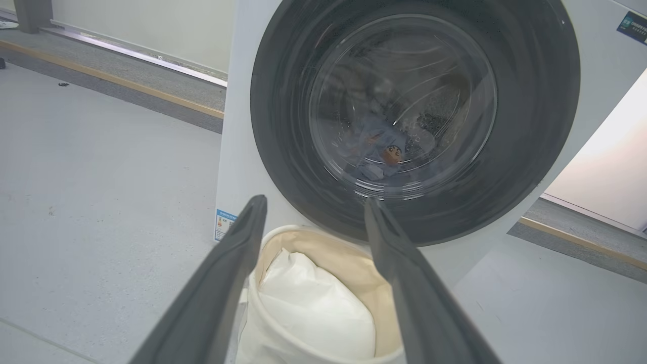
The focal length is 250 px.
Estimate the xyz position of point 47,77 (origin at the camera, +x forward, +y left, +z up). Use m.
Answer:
(1.328, 1.575, 0.565)

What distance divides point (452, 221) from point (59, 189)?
1088 millimetres

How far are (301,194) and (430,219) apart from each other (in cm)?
25.3

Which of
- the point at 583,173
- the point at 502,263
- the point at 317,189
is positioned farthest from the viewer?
the point at 583,173

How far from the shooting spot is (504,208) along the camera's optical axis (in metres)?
0.42

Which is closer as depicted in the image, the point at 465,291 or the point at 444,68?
the point at 444,68

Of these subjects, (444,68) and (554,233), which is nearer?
(444,68)

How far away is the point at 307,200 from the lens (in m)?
0.49

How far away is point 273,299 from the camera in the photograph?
0.52 m

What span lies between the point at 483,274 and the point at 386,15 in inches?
37.82

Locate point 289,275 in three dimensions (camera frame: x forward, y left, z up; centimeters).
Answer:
(55.7, 7.2, -22.4)

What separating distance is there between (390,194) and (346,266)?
0.20 meters

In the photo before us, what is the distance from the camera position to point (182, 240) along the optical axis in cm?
69.5

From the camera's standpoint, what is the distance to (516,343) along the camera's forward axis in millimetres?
696

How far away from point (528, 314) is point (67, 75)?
2426mm

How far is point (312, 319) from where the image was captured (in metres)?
0.51

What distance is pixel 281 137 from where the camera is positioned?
0.45 meters

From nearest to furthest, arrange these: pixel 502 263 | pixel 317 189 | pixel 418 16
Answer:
pixel 418 16 < pixel 317 189 < pixel 502 263

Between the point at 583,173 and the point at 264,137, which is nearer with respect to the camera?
the point at 264,137

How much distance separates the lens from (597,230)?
1236 mm

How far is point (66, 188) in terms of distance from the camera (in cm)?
74.1

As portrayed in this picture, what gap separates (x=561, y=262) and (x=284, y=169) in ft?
4.63

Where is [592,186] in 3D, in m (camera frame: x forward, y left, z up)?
(1.386, -1.598, -0.062)
